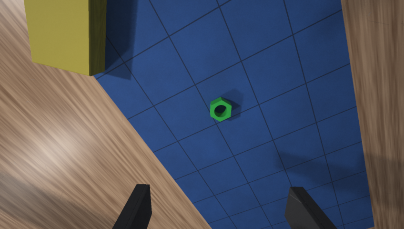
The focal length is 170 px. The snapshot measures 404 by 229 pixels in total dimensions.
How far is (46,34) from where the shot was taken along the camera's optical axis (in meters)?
0.122

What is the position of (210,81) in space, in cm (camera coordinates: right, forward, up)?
(0.8, 16.0, 3.2)

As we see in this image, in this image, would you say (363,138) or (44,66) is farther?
(363,138)

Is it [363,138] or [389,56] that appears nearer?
[389,56]

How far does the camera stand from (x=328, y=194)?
0.223 m

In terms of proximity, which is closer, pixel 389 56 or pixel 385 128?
pixel 389 56

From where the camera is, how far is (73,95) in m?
0.166

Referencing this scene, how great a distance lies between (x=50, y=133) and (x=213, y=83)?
0.598 ft

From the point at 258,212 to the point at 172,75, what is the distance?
21.6 cm

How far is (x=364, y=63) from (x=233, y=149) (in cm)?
14.6

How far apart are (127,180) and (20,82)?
0.480ft

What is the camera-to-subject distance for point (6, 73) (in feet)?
0.516

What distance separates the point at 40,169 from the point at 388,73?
0.382 meters

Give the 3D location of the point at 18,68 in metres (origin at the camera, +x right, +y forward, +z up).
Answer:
(-0.167, 0.155, 0.042)

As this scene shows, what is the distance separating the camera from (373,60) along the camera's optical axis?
0.154 m

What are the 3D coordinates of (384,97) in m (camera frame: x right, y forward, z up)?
(0.180, 0.168, 0.017)

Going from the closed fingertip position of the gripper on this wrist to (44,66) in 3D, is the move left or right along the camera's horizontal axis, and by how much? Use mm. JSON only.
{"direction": "left", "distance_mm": 152}

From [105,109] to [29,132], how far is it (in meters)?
0.091

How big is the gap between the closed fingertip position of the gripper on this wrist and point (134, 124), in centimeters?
12.4

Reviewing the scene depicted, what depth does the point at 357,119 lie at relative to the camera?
178 mm

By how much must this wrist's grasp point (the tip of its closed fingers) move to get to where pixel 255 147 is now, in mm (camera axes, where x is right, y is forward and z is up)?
(51, 101, 8)

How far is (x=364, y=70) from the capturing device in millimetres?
157

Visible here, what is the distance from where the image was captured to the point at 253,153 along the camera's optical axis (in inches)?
7.68

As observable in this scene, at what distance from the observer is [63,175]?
208 millimetres
